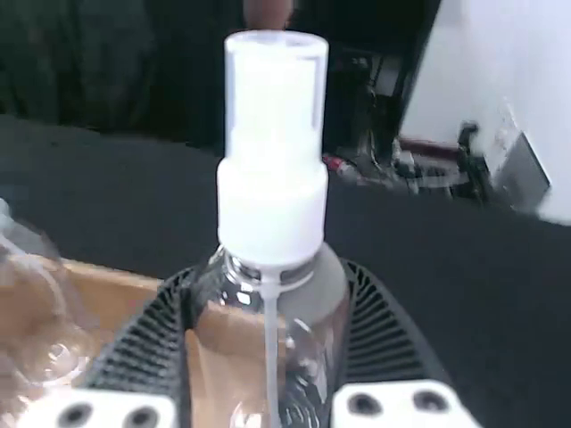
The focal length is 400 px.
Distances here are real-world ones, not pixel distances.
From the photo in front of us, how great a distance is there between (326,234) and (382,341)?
21.5cm

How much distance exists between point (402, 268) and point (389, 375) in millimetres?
211

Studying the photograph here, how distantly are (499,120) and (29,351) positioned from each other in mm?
1393

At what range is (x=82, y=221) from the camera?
29.2cm

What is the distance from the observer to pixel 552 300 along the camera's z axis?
0.273m

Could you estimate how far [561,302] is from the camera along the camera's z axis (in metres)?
0.272

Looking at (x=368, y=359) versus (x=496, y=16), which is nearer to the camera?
(x=368, y=359)

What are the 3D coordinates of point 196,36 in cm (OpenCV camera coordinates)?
(-11.2, -23.4, 54.8)

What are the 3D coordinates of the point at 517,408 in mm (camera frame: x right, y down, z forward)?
(128, 108, 219)

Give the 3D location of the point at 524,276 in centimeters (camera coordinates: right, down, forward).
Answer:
(17.2, 4.7, 28.6)

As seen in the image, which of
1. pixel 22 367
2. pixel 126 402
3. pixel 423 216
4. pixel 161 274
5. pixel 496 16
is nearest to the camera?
pixel 126 402

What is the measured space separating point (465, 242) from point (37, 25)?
55.5 centimetres

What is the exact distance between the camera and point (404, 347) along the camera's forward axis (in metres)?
0.091

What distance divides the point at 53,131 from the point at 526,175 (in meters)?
1.115

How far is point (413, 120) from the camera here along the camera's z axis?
5.478 ft

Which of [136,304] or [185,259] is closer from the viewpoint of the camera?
[136,304]

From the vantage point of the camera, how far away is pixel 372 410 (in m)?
0.078

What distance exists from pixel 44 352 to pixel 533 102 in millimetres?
1273

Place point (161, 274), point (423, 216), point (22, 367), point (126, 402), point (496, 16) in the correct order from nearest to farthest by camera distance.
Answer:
point (126, 402), point (22, 367), point (161, 274), point (423, 216), point (496, 16)

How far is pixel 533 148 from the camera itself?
1.085m

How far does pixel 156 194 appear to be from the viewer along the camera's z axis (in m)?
0.318

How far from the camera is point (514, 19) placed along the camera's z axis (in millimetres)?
1215
